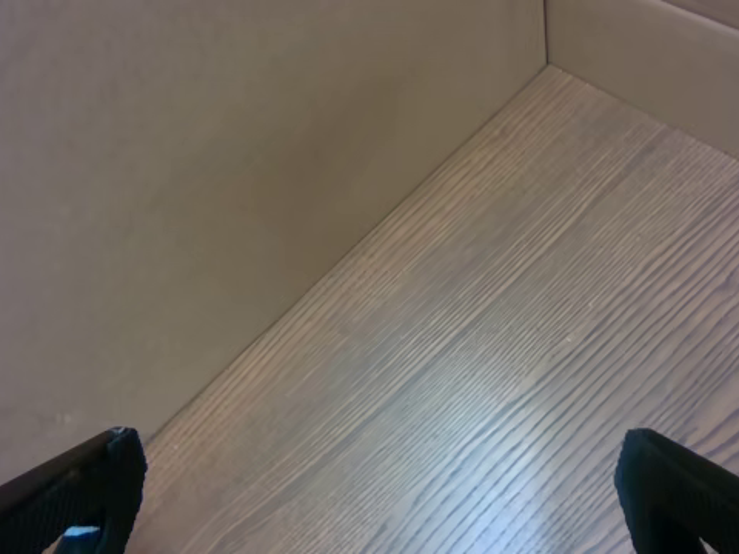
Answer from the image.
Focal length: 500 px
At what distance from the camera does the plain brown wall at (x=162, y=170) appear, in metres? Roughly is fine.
0.38 m.

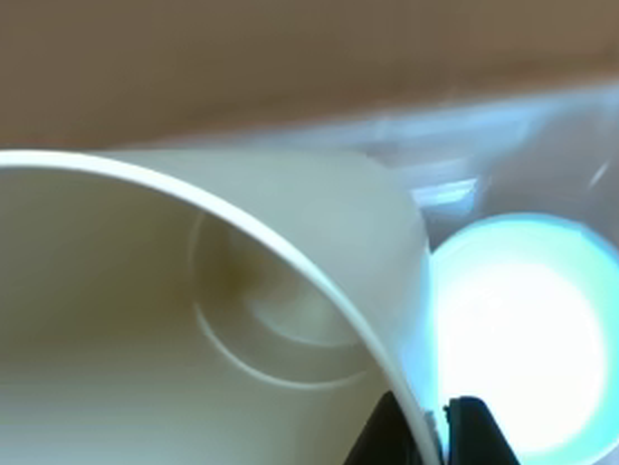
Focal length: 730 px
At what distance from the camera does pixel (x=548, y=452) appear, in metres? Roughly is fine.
0.33 m.

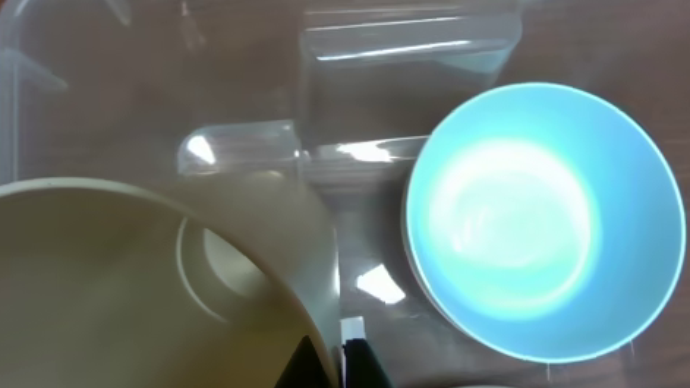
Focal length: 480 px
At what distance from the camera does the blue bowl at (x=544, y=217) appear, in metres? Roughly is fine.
0.24 m.

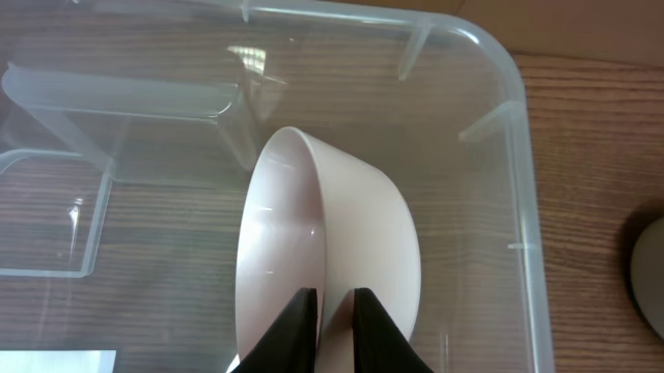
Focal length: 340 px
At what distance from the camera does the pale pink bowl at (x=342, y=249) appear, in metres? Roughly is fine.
0.10 m.

